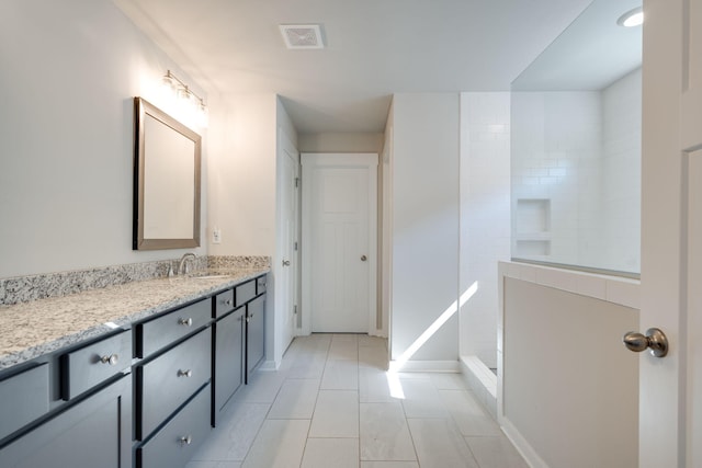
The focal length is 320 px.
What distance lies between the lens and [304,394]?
2.29 m

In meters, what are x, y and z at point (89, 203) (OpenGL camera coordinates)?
(-1.22, 0.14, -1.52)

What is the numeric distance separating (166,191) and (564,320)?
2.30 metres

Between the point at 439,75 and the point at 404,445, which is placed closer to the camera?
the point at 404,445

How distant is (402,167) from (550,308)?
1.67 meters

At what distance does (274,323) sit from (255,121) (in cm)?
170

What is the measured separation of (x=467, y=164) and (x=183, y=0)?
223 centimetres

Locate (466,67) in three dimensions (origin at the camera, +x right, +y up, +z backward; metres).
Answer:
(0.84, 1.20, -2.34)

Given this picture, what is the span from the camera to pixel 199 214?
8.25ft

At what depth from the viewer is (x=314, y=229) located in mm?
3781

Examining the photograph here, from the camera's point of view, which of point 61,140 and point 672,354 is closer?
point 672,354

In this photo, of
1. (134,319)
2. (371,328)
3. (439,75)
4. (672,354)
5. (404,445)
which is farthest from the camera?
(371,328)

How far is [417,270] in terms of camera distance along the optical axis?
2.74 metres

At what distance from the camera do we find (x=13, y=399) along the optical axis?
2.25ft

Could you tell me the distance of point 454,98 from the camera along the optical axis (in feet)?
9.04

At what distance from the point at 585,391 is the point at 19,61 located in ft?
7.96

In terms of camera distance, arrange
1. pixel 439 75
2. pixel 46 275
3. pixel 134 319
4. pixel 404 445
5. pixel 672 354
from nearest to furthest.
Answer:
1. pixel 672 354
2. pixel 134 319
3. pixel 46 275
4. pixel 404 445
5. pixel 439 75

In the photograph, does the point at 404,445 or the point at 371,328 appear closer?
the point at 404,445

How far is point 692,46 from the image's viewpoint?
2.03 feet

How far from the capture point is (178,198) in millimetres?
2246

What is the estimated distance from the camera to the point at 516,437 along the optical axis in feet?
5.61

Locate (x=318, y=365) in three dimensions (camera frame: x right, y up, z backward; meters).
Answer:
(-0.28, -1.14, -2.81)

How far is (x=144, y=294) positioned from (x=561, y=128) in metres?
2.07
